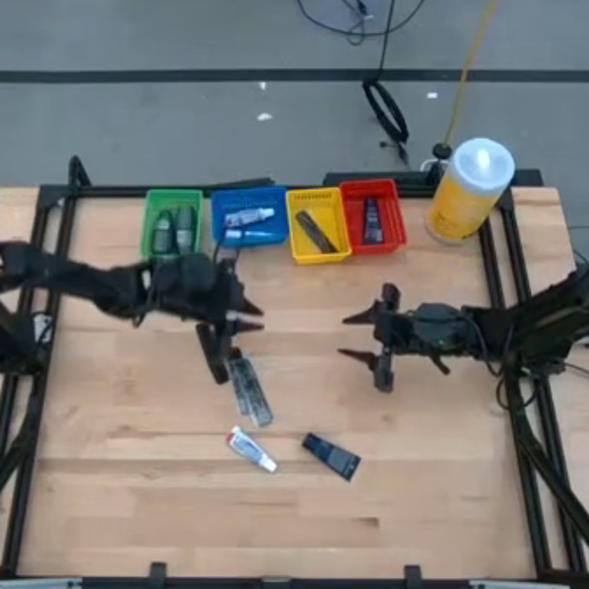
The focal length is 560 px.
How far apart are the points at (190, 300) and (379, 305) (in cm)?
31.8
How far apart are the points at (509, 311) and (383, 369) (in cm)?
20.9
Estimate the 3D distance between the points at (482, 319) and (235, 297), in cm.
38.5
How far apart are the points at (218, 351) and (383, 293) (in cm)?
29.2
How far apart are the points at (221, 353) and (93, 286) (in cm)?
22.5
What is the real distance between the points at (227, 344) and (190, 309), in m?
0.081
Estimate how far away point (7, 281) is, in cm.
71.2
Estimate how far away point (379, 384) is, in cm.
88.2
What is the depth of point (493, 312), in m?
0.850
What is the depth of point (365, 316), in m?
0.952
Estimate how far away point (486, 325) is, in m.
0.856
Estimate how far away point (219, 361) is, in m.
0.902
